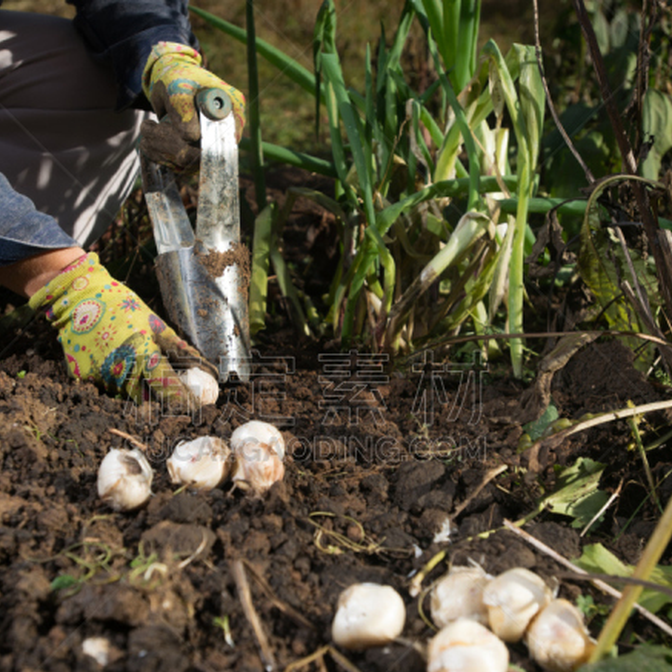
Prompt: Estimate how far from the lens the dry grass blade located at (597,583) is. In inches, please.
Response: Roughly 22.6in.

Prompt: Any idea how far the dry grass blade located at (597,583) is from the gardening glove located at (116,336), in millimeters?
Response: ~464mm

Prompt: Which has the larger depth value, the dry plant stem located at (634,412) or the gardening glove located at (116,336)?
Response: The more distant is the gardening glove.

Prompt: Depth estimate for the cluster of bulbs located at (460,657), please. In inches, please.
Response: Estimated at 19.8in.

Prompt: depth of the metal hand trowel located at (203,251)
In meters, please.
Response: Its depth is about 0.804m.

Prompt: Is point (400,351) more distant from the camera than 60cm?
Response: yes

